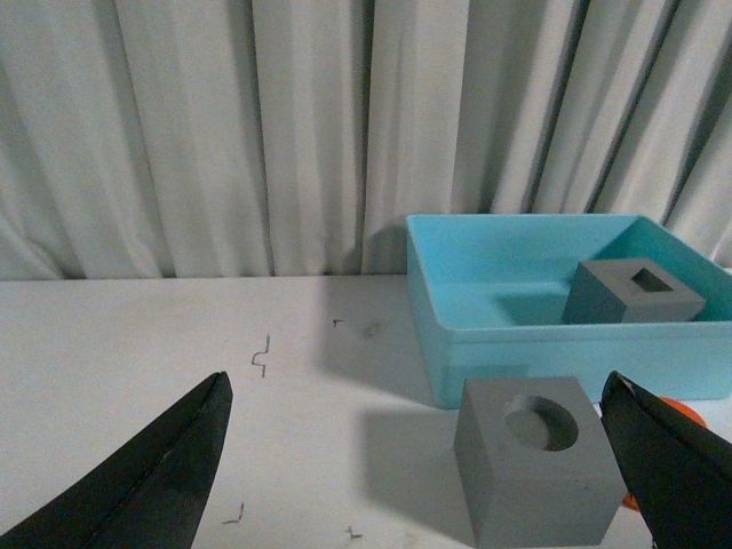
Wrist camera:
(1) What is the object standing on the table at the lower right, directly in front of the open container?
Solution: It is a grey block with a round recess in its top.
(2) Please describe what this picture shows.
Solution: The picture shows a pale tabletop in front of light grey curtains, with a light blue open bin holding a grey block, another grey block in front of it, a partly hidden orange-red object, and dark gripper fingers at the lower edges.
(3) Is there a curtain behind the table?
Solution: Yes, a light grey curtain hangs behind the table.
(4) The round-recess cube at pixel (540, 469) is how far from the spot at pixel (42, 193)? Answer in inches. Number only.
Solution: 24
